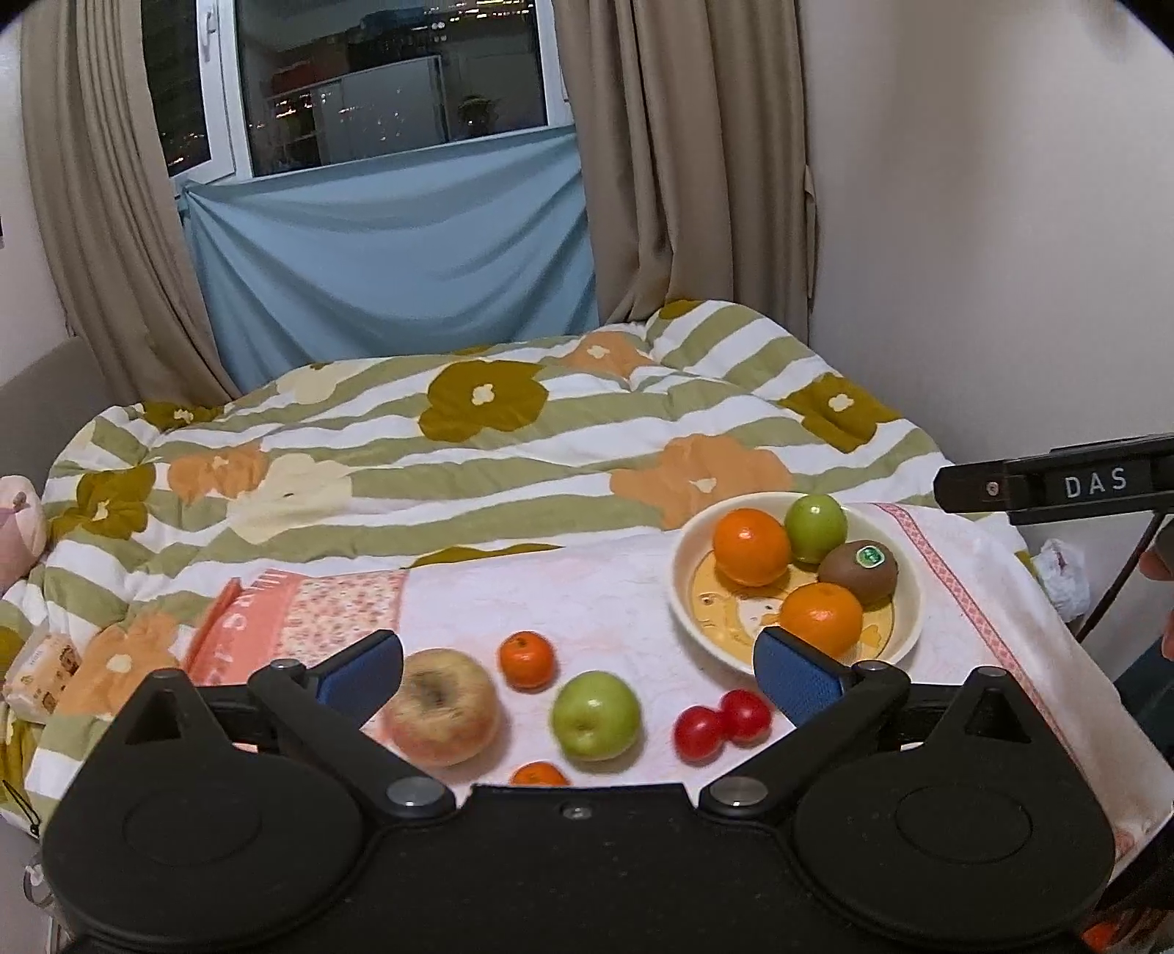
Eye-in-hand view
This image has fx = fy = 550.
If the image were mirrored left-to-right, which side would the yellow-red apple at pixel [439, 708] be on relative to the kiwi, left or right? right
If the camera pans steadily, which direction, left or right, keeps the kiwi in view the longest? right
Pushing the cream plate at pixel [910, 587] rightward: does that bring it nearer the image centre? no
Suppose the green apple at pixel [815, 529] and a cup placed at the exact middle of the image trade positions. Which way does the green apple at pixel [815, 529] travel, left or right? left
To close the gap between the mandarin at pixel [527, 658] and the green apple at pixel [815, 529] by moving only the green apple at pixel [815, 529], which way should the arm slide it in the image, left or right? left
Tapping the cream plate at pixel [910, 587] on its right edge sends it which way, away from the centre or toward the centre of the image? toward the centre
